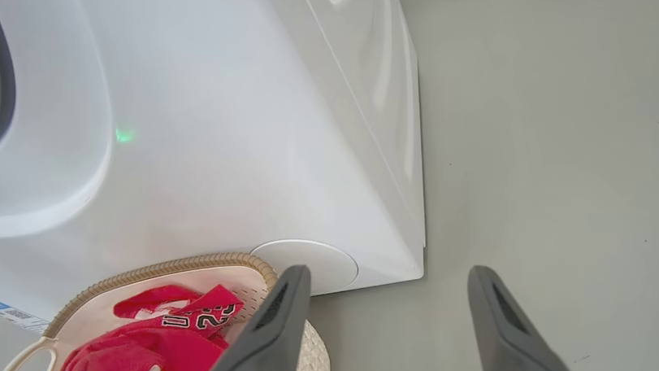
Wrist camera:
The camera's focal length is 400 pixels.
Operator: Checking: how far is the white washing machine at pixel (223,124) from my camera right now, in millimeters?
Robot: 286 mm
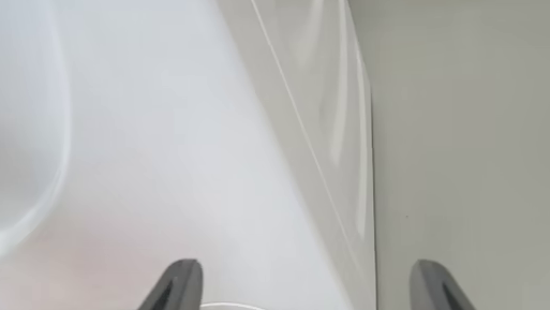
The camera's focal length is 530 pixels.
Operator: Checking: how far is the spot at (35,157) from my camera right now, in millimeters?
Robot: 345 mm
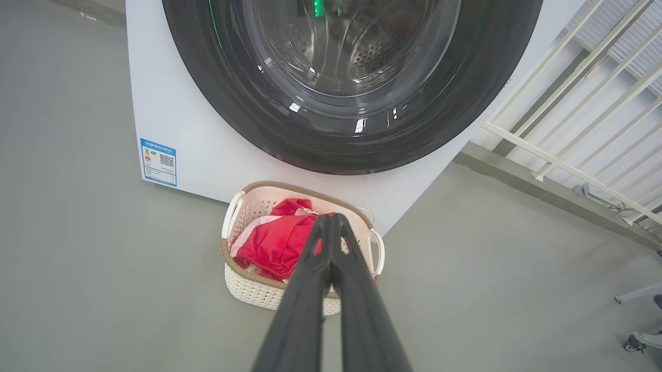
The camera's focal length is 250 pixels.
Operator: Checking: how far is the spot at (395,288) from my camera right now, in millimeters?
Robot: 658 mm
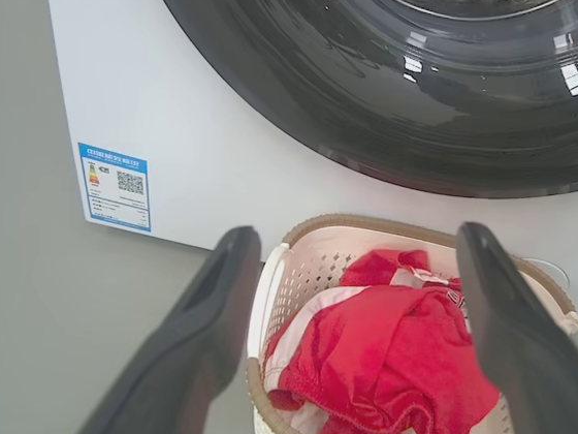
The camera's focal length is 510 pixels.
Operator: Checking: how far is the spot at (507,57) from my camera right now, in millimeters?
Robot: 376 mm
